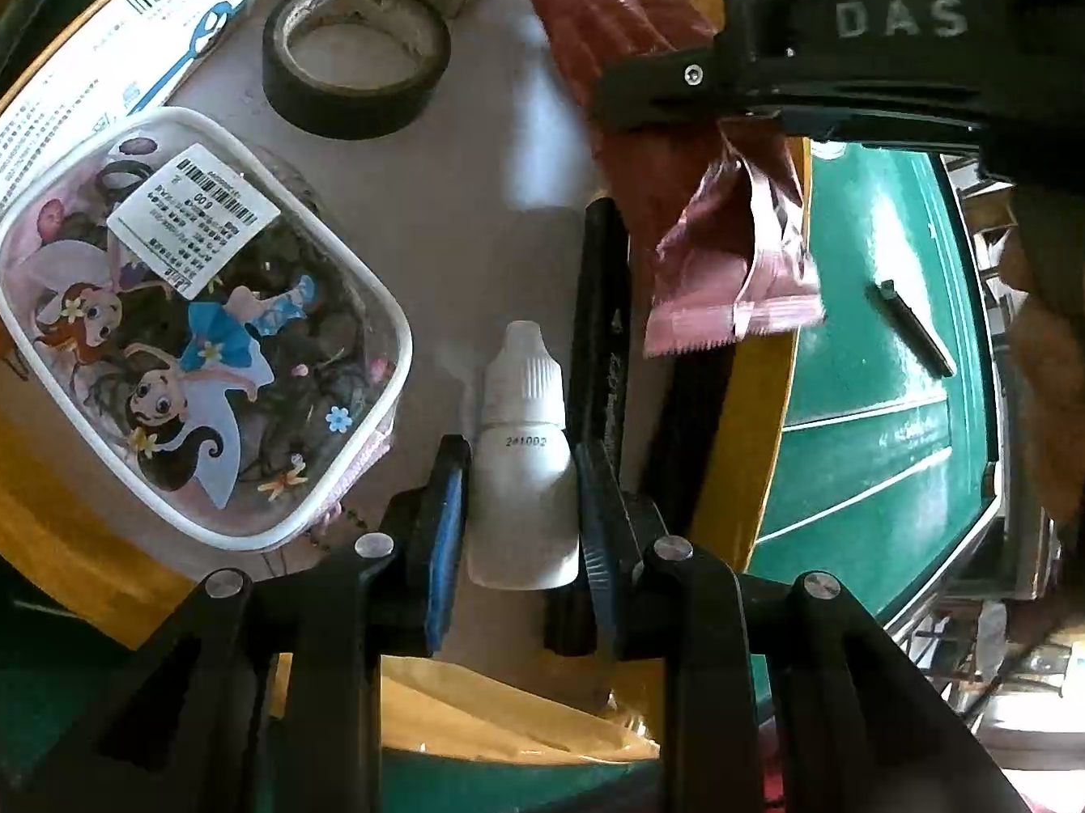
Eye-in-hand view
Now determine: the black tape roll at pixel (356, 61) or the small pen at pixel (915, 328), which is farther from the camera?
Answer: the small pen
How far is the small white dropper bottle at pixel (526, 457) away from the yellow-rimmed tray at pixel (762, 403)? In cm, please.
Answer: 7.8 centimetres
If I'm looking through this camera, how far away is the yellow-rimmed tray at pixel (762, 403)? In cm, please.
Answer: 13.8 centimetres
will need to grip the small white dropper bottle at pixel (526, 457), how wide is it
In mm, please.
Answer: 22 millimetres
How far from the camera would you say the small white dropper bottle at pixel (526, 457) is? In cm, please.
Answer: 10.9 centimetres
